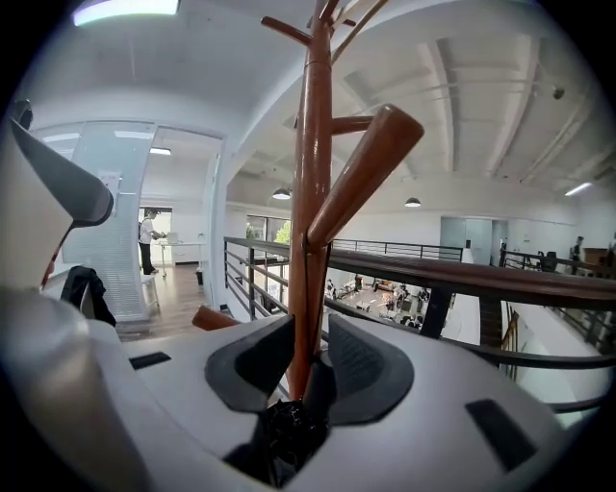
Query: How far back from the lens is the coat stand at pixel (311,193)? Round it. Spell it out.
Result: Twelve centimetres
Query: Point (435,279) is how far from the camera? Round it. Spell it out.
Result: Thirty centimetres
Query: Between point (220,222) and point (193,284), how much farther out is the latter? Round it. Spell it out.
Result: Seventy-five centimetres
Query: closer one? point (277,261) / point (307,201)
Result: Point (307,201)
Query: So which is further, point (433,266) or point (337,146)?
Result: Point (337,146)
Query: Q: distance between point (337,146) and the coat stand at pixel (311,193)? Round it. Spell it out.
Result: Four hundred twenty-six centimetres
